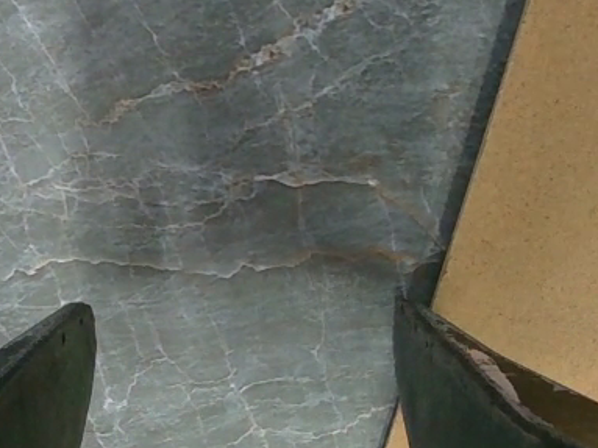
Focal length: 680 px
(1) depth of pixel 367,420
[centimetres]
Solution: 16.7
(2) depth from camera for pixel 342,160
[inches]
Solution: 5.4
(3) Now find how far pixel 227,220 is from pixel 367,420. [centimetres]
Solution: 6.2
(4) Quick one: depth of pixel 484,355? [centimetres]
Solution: 11.2
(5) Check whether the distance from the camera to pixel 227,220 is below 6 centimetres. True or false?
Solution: false
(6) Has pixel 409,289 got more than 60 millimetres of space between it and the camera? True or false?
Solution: true
